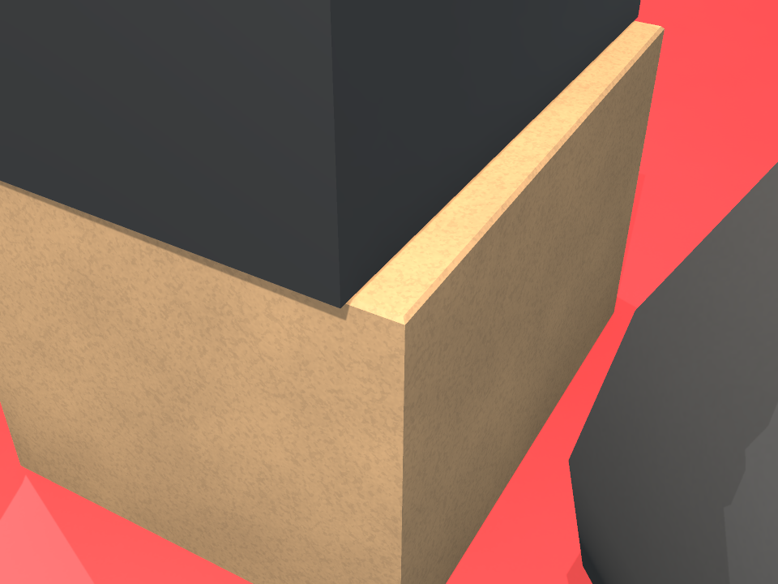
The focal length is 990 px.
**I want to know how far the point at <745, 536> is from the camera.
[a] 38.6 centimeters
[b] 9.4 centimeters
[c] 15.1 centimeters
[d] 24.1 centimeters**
b

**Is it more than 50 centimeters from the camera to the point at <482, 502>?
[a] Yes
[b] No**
b

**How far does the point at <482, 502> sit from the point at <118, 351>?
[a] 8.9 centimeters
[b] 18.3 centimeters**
a

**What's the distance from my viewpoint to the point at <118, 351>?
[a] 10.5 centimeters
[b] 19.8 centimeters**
b

